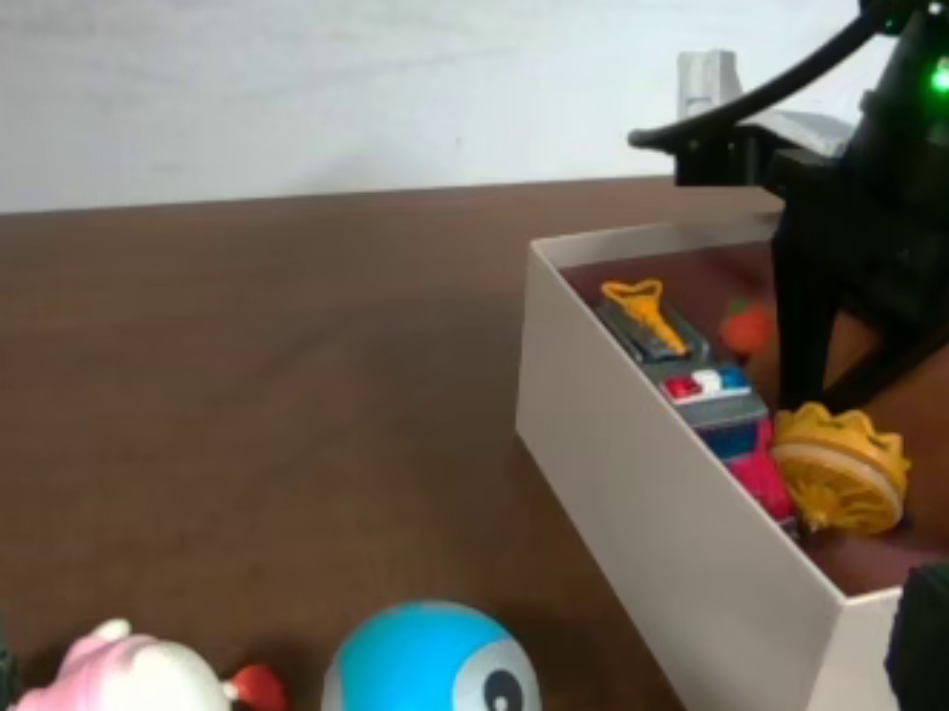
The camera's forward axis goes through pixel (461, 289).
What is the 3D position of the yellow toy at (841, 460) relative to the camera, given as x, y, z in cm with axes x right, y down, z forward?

13.0, 5.8, 31.6

